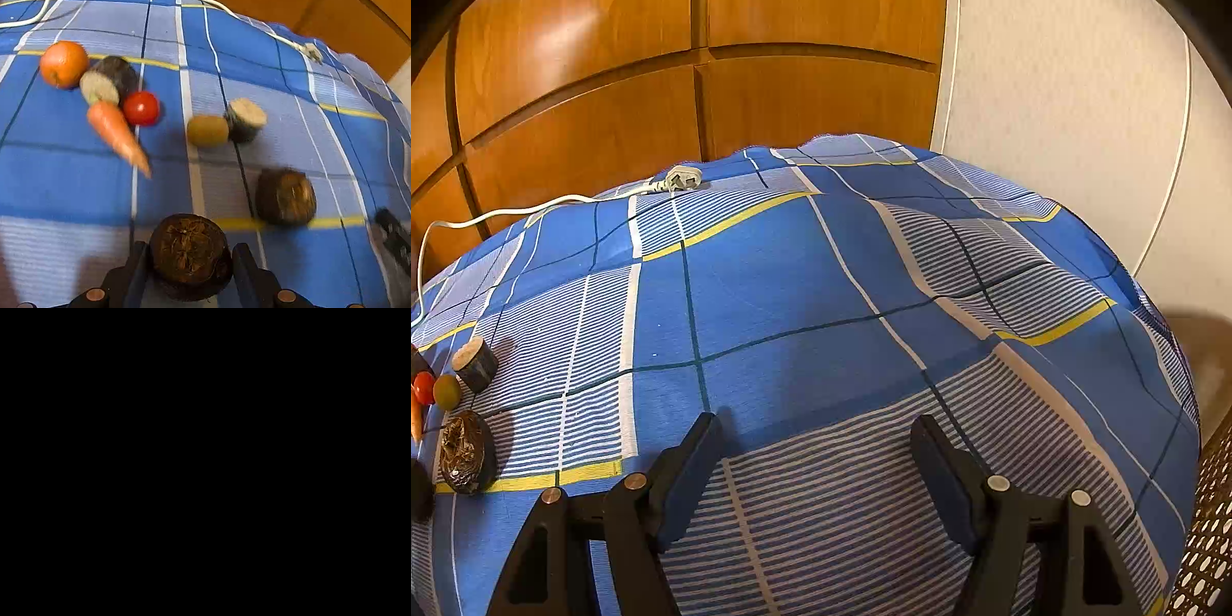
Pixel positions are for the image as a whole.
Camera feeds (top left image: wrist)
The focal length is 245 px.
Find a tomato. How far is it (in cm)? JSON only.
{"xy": [141, 108], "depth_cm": 15.3}
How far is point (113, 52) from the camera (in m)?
0.200
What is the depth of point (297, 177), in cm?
15.4
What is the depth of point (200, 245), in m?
0.107
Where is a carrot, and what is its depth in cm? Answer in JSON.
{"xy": [118, 133], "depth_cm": 14.4}
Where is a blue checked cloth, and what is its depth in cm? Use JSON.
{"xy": [52, 165], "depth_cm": 13.3}
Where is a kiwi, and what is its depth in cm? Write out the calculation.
Position in the image: (208, 130)
Endpoints: (186, 131), (229, 131)
Size in pixels = 229 − 186 = 43 px
Physical size ≈ 3.0 cm
Distance from the camera = focal length × physical size / size in pixels = 245 × 3.0 / 43 = 17.1 cm
